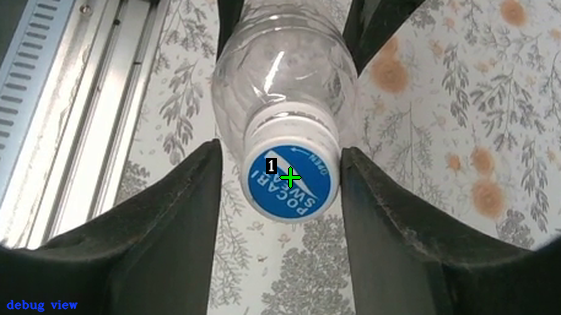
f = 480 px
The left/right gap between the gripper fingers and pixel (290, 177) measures 0.3cm to the right.
